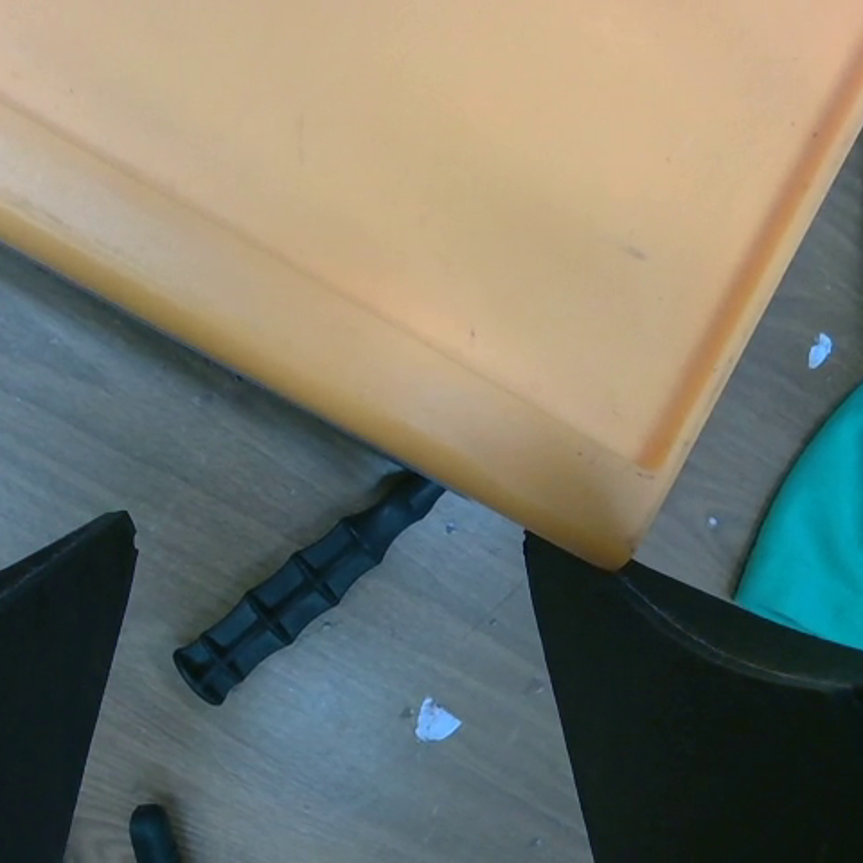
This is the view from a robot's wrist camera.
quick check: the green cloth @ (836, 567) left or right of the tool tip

The green cloth is positioned to the gripper's right.

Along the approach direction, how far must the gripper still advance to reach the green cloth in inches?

Along the tool axis, the green cloth sits beyond the tool tip by 1.8 in.

